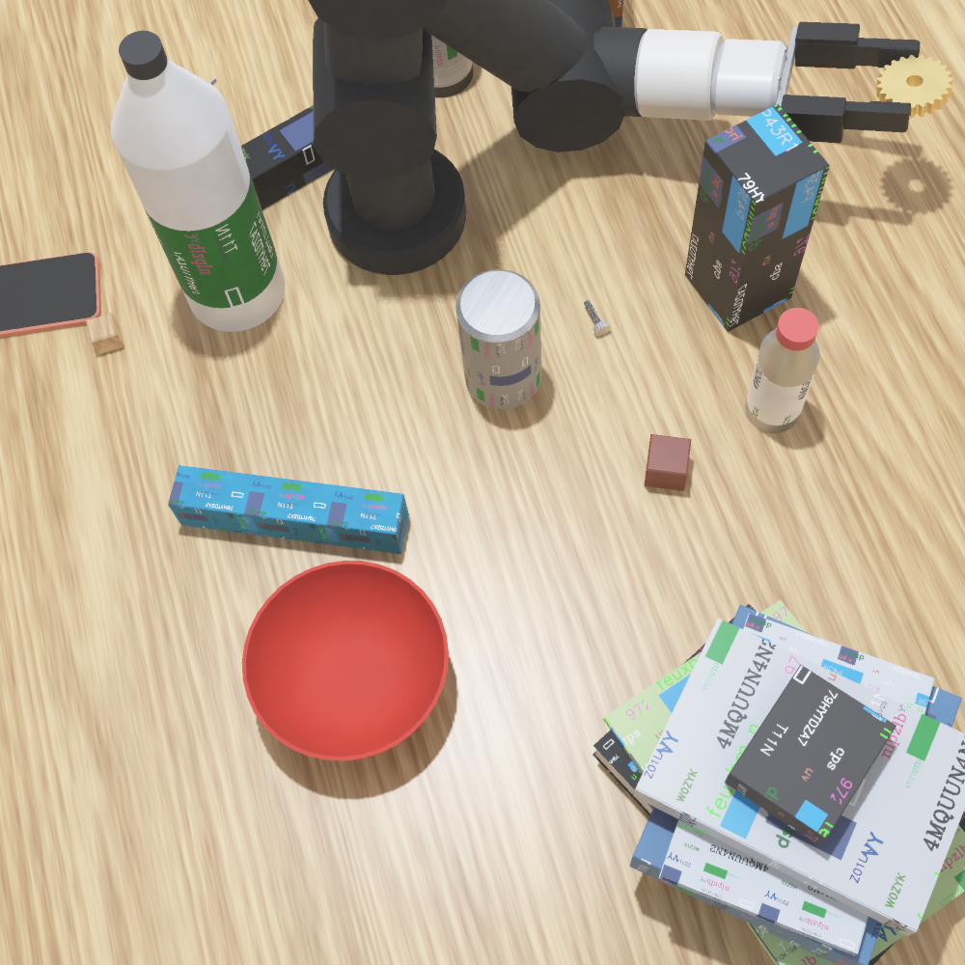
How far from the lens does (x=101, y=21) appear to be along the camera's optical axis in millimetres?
1369

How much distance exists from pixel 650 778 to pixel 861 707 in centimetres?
14.5

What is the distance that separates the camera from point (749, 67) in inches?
44.89

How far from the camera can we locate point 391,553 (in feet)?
3.678

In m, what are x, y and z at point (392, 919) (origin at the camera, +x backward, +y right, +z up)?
(-1.004, -0.066, -0.319)

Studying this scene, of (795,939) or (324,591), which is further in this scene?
(324,591)

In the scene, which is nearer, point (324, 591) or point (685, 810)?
point (685, 810)

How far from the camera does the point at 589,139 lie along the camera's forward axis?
1.220 meters

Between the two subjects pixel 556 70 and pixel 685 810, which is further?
pixel 556 70

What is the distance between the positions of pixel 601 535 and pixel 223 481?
30.8cm

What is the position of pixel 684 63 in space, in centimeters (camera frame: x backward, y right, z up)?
(-114.5, 16.8, 34.9)

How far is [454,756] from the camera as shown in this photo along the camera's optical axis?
105.1 centimetres

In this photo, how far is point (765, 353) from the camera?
1063 millimetres

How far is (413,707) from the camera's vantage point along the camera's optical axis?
1049mm

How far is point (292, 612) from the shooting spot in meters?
1.072

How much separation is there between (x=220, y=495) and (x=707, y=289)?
447mm

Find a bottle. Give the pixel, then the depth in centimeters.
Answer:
(784, 372), 105.8 centimeters

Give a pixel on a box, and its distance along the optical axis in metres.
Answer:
(754, 215), 1.032 metres

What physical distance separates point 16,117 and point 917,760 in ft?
3.282
